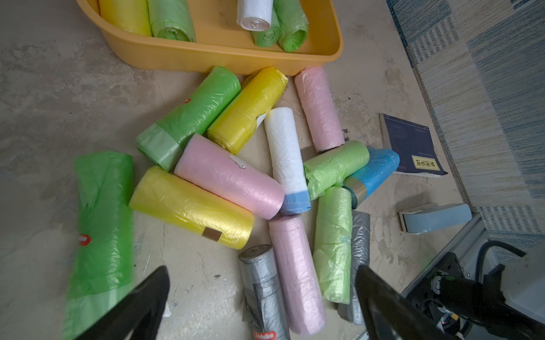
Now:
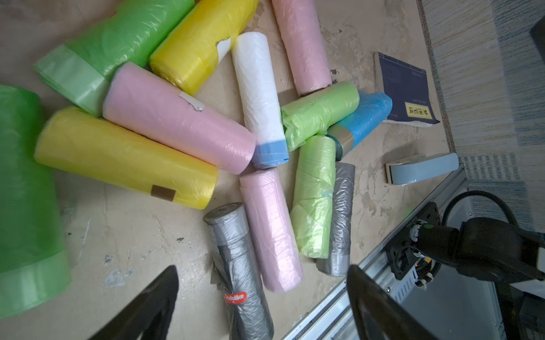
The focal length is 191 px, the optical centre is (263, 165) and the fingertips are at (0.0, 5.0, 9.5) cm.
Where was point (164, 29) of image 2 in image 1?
[219, 109]
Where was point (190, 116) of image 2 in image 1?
[236, 173]
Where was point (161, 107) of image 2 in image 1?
[216, 166]
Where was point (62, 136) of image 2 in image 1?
[149, 188]
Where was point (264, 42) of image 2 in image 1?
[290, 114]
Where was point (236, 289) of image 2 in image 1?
[267, 327]
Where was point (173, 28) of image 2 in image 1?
[225, 107]
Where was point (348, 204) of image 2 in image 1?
[366, 251]
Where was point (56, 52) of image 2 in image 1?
[151, 129]
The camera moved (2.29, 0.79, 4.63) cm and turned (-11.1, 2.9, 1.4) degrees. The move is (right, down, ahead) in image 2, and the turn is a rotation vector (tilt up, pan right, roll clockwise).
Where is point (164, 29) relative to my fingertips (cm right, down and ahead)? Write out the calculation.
In image 1: (219, 109)
Lens distortion: small
With the camera's turn undone = (219, 109) rotated by (11.1, -2.9, -1.4) degrees = (203, 66)
Parallax in x = 203 - 164 = 39 px
Pixels from centre = 203 - 263 = -60 px
Depth = (focal length * move right - pixels from centre * move ahead) / parallax = (191 * 2.29 - (-60) * 4.63) / 39 = (437.39 - (-277.8)) / 39 = 715.19 / 39 = 18.3 cm
Right of the camera: about -9.5 cm
Down from the camera: about -12.2 cm
Offset = (right, down, depth) - fingertips = (-9.5, -12.2, 18.3) - (0.0, 5.0, 9.5) = (-9.5, -17.2, 8.8) cm
Between the fingers? no
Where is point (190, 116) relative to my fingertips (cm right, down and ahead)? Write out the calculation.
In image 1: (236, 173)
Lens distortion: small
With the camera's turn undone = (236, 173) rotated by (11.1, -2.9, -1.4) degrees = (225, 136)
Parallax in x = 225 - 190 = 35 px
Pixels from centre = 225 - 263 = -38 px
Depth = (focal length * move right - pixels from centre * move ahead) / parallax = (191 * 2.29 - (-38) * 4.63) / 35 = (437.39 - (-175.94)) / 35 = 613.33 / 35 = 17.5 cm
Right of the camera: about -6.7 cm
Down from the camera: about -4.1 cm
Offset = (right, down, depth) - fingertips = (-6.7, -4.1, 17.5) - (0.0, 5.0, 9.5) = (-6.7, -9.1, 8.0) cm
Between the fingers? no
